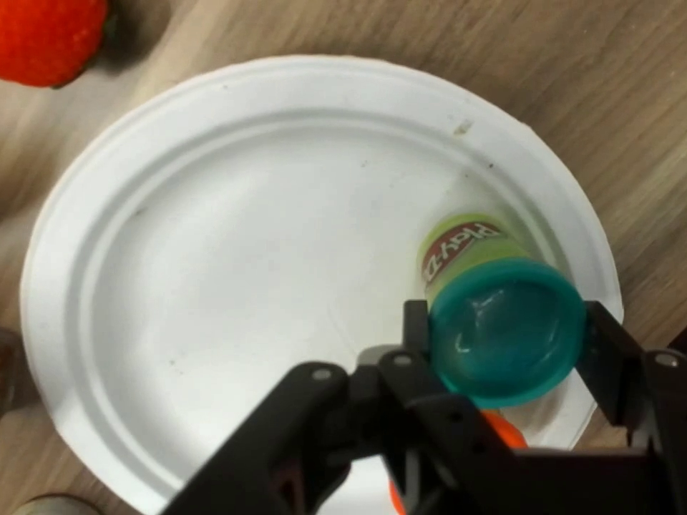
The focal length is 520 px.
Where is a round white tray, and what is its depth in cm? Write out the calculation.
Location: (249, 249)
Opposite edges: (28, 357), (543, 143)
Apparent size = √((543 − 28)² + (357 − 143)²) = 558 px
Physical size ≈ 19.3 cm
Depth = focal length × physical size ÷ apparent size = 520 × 19.3 ÷ 558 = 18.0 cm
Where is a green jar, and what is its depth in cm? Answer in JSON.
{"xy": [474, 246], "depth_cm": 16.7}
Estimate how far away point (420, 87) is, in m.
0.16
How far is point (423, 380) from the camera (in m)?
0.12
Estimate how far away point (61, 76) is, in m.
0.14
